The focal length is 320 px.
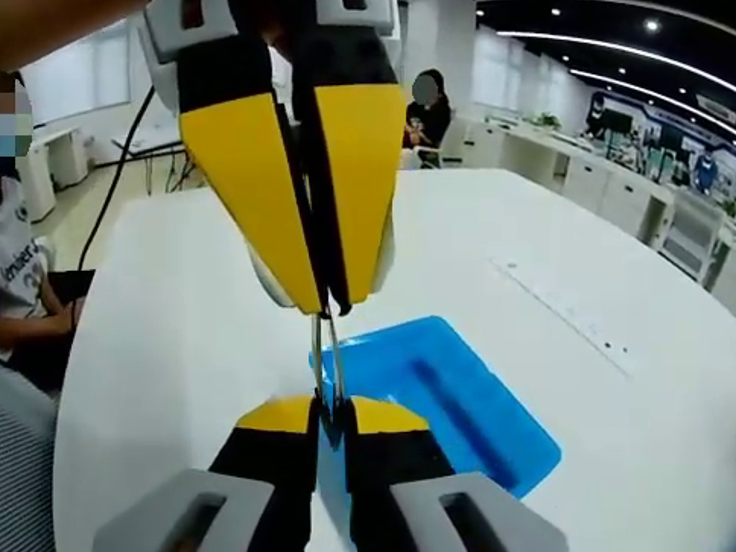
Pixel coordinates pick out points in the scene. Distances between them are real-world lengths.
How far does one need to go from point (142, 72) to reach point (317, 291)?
4716 mm

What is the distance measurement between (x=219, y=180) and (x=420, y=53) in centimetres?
457.7

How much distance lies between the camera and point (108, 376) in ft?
0.72

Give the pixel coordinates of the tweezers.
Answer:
(327, 344)

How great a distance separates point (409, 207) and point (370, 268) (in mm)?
581

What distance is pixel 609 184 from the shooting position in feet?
6.08

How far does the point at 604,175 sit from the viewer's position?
6.168 ft

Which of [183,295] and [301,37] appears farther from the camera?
[183,295]

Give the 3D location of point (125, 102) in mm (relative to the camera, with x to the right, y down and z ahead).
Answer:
(-3130, -2237, 2852)

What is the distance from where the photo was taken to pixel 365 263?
0.07 metres

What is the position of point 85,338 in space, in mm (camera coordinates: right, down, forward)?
(-300, 76, 244)

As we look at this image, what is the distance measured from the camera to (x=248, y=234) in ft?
0.19

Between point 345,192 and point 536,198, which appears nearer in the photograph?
point 345,192

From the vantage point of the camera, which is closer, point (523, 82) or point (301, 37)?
point (301, 37)

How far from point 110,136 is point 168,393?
4632mm

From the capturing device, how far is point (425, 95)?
2117 millimetres

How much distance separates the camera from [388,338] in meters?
0.26

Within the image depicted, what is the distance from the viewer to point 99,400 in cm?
19.5
